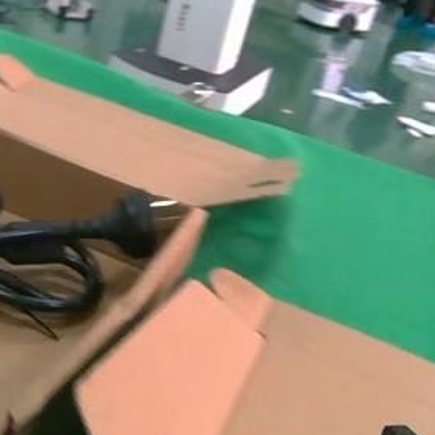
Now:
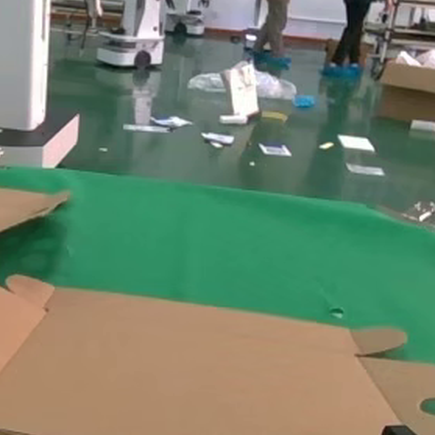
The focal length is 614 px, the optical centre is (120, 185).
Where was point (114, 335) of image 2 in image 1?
[375, 419]
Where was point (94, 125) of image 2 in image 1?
[281, 83]
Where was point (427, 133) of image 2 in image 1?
out of view
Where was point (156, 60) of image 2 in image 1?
[363, 26]
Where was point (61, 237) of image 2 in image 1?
[282, 223]
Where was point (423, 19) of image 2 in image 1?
out of view
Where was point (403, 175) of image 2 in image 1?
out of view
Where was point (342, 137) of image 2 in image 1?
out of view
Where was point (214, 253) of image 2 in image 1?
out of view
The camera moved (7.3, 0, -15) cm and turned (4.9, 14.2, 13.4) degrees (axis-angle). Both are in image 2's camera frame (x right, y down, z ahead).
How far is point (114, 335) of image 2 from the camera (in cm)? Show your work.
Match in image 1: (375, 419)
Lens distortion: small
With the camera's turn undone = (375, 419) rotated by (-4.9, -14.2, -13.4) degrees = (266, 414)
Disparity in x = 266 - 114 = 152 px
Pixels from centre = 266 - 120 = 146 px
Depth = (focal length × move right - pixels from centre × move ahead) / disparity = (614 × 7.3 - 146 × (-15)) / 152 = (4482.2 - (-2190)) / 152 = 6672.2 / 152 = 43.9 cm
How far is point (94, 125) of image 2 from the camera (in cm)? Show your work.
Match in image 1: (281, 83)
Lens distortion: small
With the camera's turn undone = (281, 83) rotated by (-4.9, -14.2, -13.4) degrees = (105, 123)
Disparity in x = 105 - 94 = 11 px
Pixels from centre = 105 - 120 = -15 px
Depth = (focal length × move right - pixels from centre × move ahead) / disparity = (614 × 7.3 - (-15) × (-15)) / 11 = (4482.2 - 225) / 11 = 4257.2 / 11 = 387.0 cm
